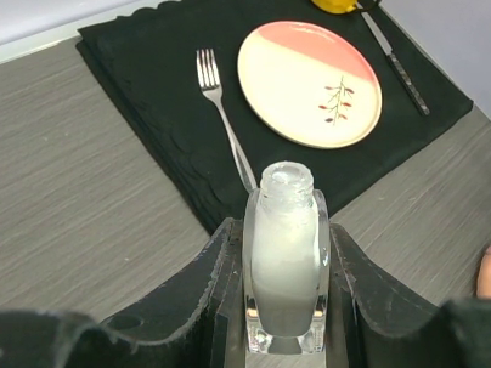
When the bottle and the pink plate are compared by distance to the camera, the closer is the bottle.
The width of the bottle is 2 centimetres.
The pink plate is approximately 20 centimetres in width.
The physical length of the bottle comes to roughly 5 centimetres.
